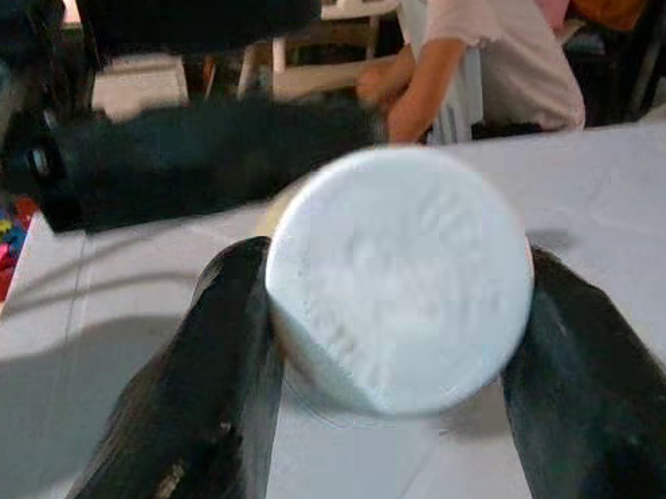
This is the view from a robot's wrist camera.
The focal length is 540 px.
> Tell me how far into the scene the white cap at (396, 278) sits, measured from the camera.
Estimated at 78 mm.
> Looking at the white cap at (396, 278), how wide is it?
Approximately 39 mm.
